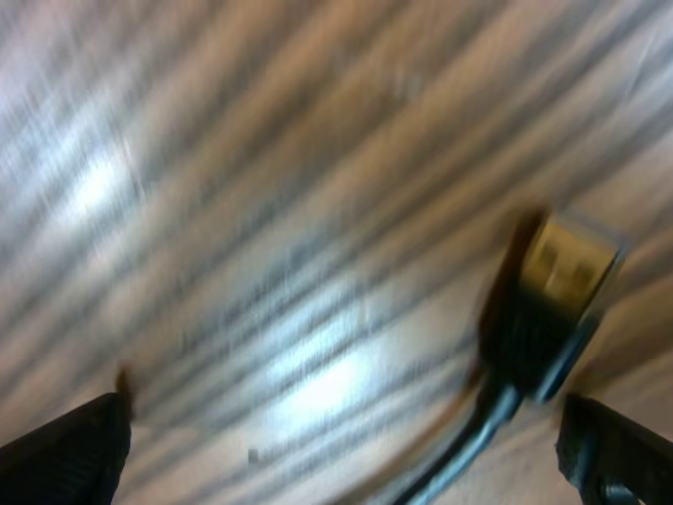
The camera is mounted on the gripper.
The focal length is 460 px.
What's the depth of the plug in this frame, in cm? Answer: 7.5 cm
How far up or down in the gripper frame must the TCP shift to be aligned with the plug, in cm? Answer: up 3.0 cm
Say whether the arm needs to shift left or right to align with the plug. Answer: right
